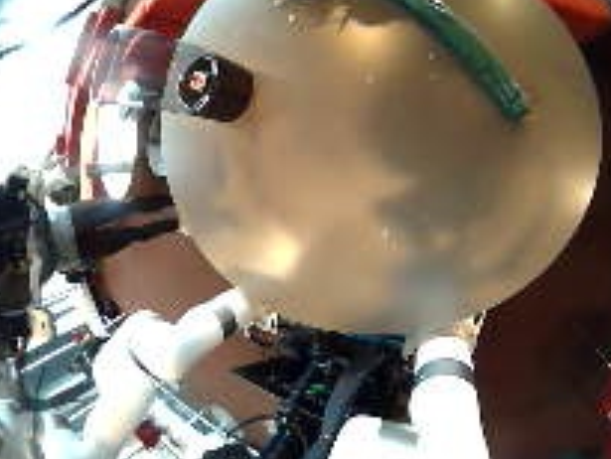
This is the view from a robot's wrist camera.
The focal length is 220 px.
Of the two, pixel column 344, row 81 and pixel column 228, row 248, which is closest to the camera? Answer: pixel column 344, row 81
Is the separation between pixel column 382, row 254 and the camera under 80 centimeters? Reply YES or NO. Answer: YES.
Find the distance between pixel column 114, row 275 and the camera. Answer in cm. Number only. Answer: 300.7
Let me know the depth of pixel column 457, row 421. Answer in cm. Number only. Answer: 15.3
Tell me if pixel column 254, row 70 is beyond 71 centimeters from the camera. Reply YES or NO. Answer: NO.
